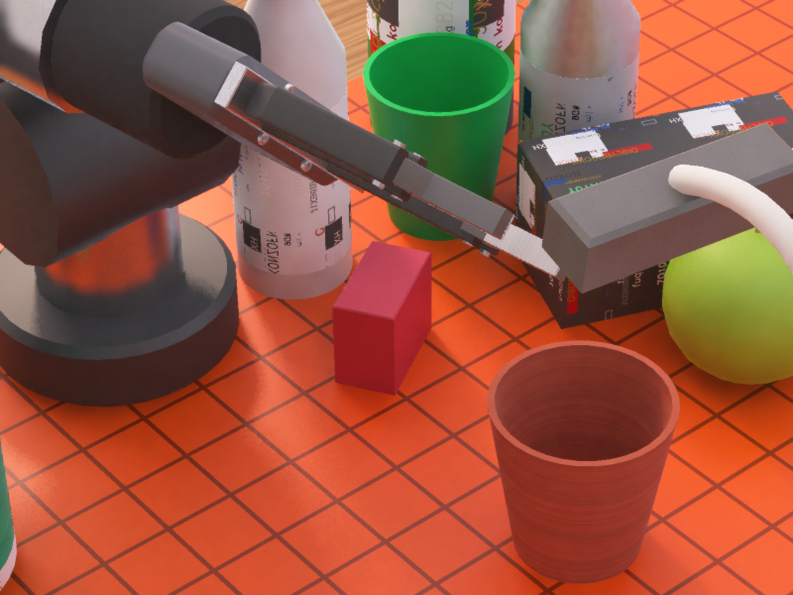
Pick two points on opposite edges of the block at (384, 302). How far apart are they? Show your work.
Actual size ≈ 6.7 cm
Endpoints: (367, 389), (396, 246)
Apparent size = √((396 − 367)² + (389 − 246)²) = 146 px
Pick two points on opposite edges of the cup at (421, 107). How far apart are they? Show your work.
Actual size ≈ 6.8 cm
Endpoints: (367, 98), (505, 123)
Apparent size = √((505 − 367)² + (123 − 98)²) = 140 px
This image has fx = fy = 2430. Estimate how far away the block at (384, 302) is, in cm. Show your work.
Distance = focal length × actual size / apparent size = 2430 × 6.7 / 146 = 111.5 cm
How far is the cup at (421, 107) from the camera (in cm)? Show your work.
Distance = focal length × actual size / apparent size = 2430 × 6.8 / 140 = 118.0 cm
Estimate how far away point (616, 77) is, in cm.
116.1
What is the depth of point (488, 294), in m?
1.167
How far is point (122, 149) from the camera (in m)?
1.038
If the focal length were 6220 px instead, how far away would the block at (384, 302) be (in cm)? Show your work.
Distance = focal length × actual size / apparent size = 6220 × 6.7 / 146 = 285.4 cm
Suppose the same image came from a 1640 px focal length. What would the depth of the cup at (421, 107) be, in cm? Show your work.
Distance = focal length × actual size / apparent size = 1640 × 6.8 / 140 = 79.7 cm
